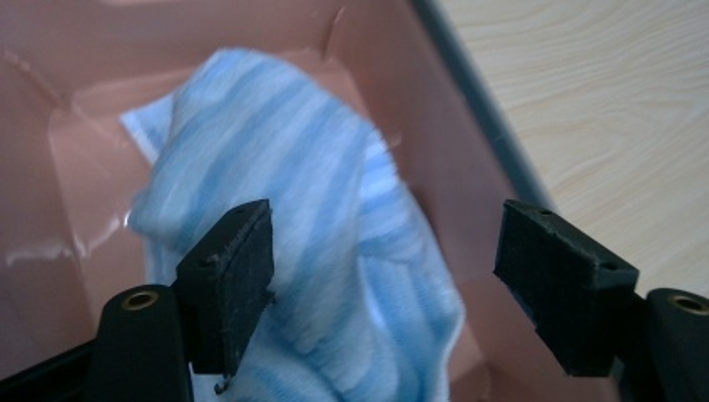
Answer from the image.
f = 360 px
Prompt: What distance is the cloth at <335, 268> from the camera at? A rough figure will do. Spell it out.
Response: Fifteen centimetres.

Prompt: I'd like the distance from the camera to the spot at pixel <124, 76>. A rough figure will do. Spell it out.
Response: Twenty centimetres.

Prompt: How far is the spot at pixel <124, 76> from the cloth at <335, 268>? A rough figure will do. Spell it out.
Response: Sixteen centimetres.

